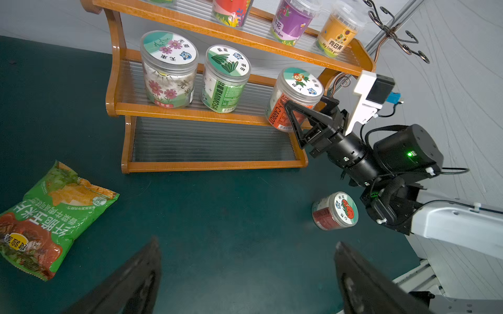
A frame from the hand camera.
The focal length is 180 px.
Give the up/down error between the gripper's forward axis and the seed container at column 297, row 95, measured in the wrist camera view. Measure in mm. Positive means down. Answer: -34
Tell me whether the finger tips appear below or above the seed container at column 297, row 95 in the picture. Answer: Below.
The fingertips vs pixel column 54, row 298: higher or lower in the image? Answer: Higher.
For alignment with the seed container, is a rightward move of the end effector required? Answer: Yes.
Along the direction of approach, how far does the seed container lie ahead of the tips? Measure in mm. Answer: 237
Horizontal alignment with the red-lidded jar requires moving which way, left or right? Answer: right
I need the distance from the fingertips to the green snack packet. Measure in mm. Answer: 367
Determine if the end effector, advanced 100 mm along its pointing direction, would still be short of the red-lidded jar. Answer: Yes.
